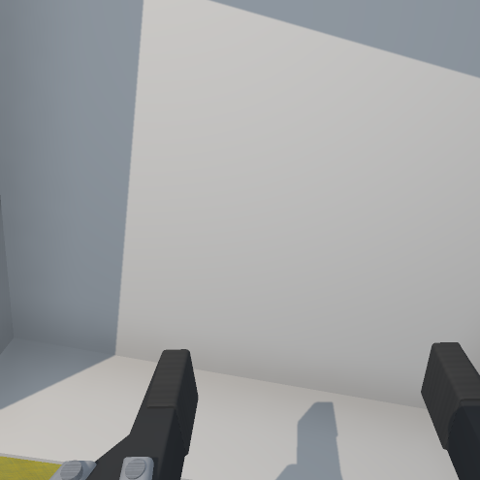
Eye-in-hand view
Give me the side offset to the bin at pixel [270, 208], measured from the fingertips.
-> Left 13 millimeters
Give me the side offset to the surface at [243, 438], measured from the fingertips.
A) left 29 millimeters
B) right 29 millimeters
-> A) left 29 millimeters
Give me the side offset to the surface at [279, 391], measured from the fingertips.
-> Left 7 millimeters
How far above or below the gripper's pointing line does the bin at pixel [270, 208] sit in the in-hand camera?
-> Up 15 millimeters
